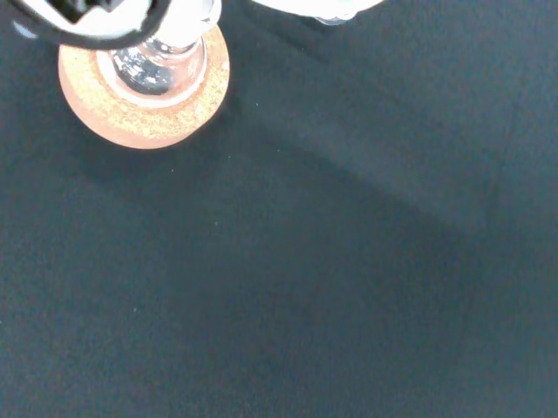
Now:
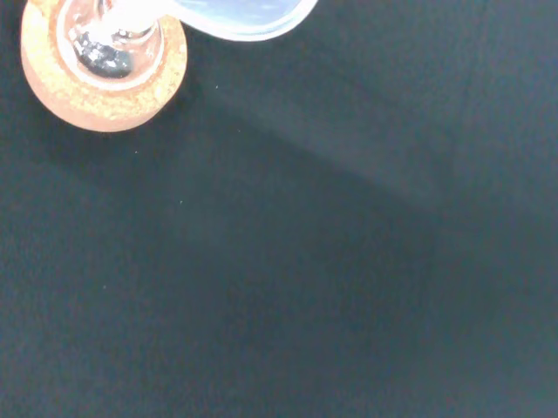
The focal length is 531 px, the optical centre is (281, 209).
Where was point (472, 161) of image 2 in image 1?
[519, 187]
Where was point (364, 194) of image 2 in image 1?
[405, 219]
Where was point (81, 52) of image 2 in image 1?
[121, 67]
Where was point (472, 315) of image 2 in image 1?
[515, 351]
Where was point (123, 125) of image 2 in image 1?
[161, 143]
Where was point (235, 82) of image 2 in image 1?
[276, 99]
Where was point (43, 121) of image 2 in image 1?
[79, 137]
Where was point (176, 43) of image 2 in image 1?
[219, 60]
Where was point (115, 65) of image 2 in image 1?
[155, 82]
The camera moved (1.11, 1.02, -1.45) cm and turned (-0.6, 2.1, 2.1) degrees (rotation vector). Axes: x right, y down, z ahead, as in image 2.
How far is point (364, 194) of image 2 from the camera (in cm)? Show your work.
Match in image 1: (405, 219)
Lens distortion: small
Without the rotation = (405, 219) rotated by (0.6, -2.1, -2.1) degrees = (385, 209)
Shift in x = 385 − 364 = 21 px
Pixels from centre = 385 − 281 = 104 px
Depth = (focal length × move right − pixels from centre × move ahead) ÷ shift = (531 × 1.11 − 104 × (-1.45)) ÷ 21 = (589.41 − (-150.8)) ÷ 21 = 740.21 ÷ 21 = 35.2 cm
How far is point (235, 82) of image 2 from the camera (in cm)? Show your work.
Match in image 1: (276, 99)
Lens distortion: small
Without the rotation = (276, 99) rotated by (0.6, -2.1, -2.1) degrees = (252, 94)
Shift in x = 252 − 235 = 17 px
Pixels from centre = 252 − 281 = -29 px
Depth = (focal length × move right − pixels from centre × move ahead) ÷ shift = (531 × 1.11 − (-29) × (-1.45)) ÷ 17 = (589.41 − 42.05) ÷ 17 = 547.36 ÷ 17 = 32.2 cm
